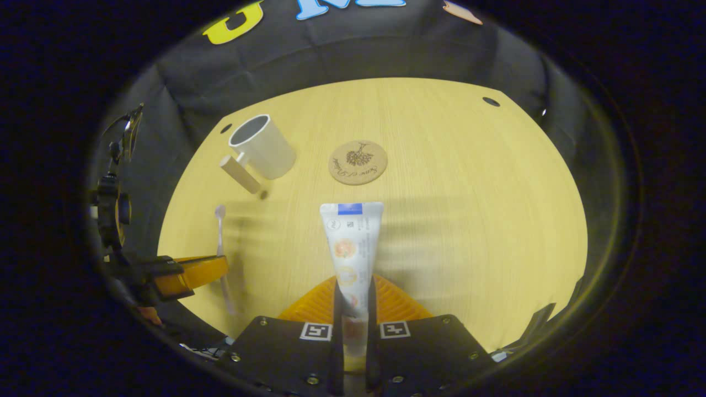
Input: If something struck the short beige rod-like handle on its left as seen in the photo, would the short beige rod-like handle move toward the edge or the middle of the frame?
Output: the middle
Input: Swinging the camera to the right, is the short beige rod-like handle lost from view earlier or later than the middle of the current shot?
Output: earlier
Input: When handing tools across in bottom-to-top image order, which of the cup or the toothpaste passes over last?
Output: the cup
